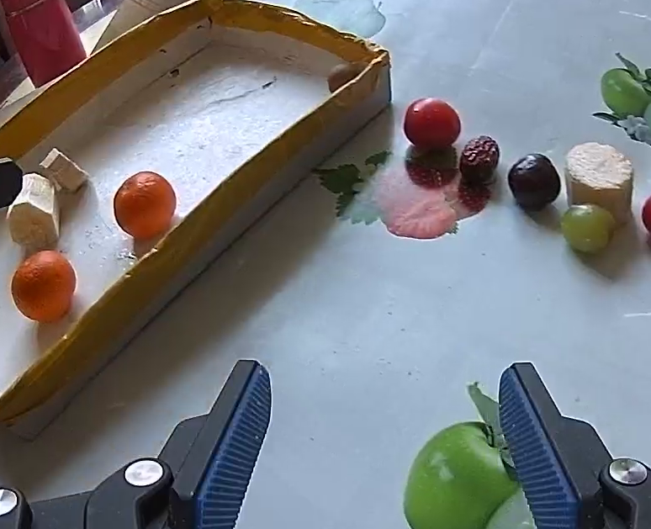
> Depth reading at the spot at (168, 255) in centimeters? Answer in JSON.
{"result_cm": 22.3}
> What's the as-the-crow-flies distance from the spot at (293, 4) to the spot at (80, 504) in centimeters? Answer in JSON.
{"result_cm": 41.1}
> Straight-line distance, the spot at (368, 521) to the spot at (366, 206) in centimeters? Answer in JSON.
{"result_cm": 15.9}
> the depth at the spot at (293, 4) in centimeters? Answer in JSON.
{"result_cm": 39.5}
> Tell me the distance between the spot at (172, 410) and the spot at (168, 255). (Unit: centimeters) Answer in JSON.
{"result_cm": 6.8}
